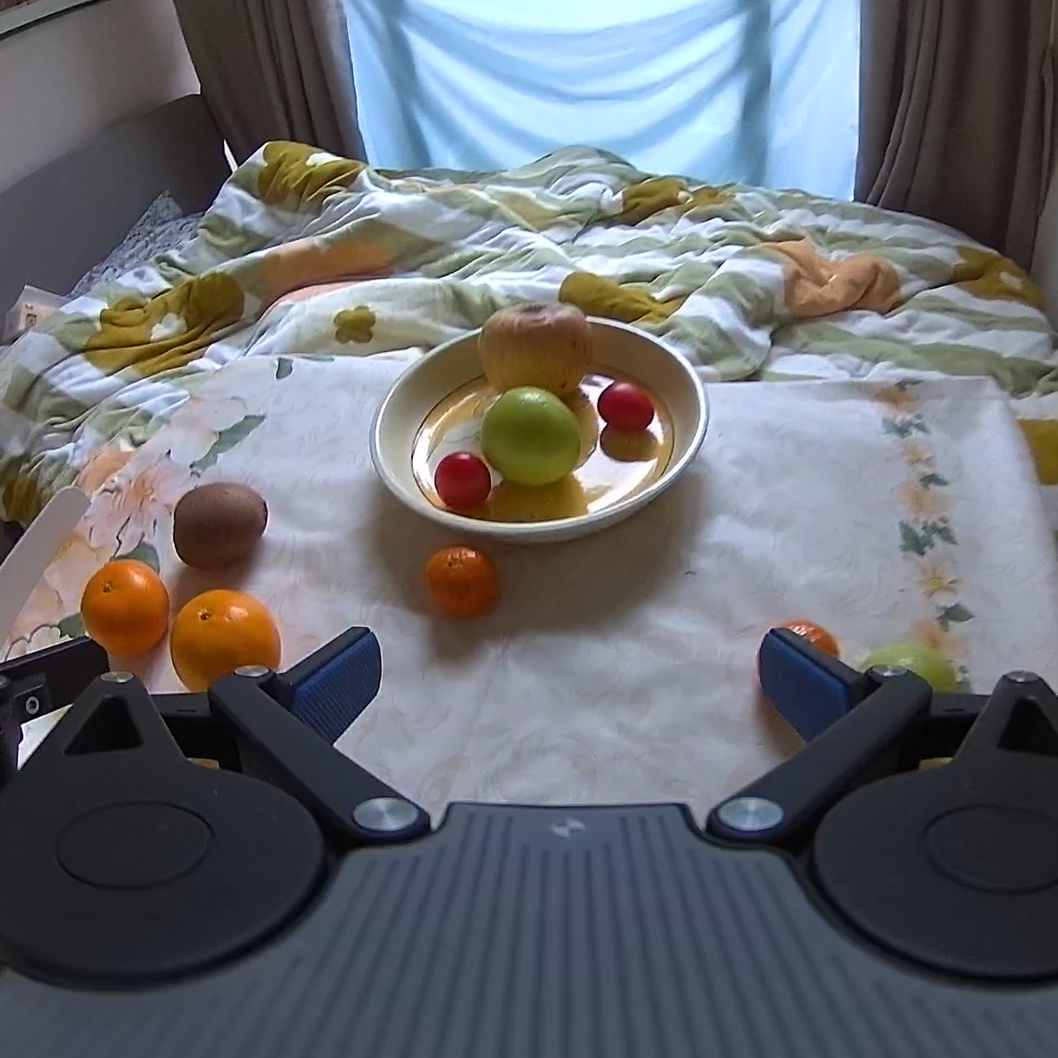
Suppose the kiwi leans over sideways onto the mandarin seen at (462,580). Which side of the kiwi should be propped, right or left, camera's view?
A. left B. right
B
Would the kiwi be on the right or left hand side of a person looking over the camera's shoulder?
A. right B. left
B
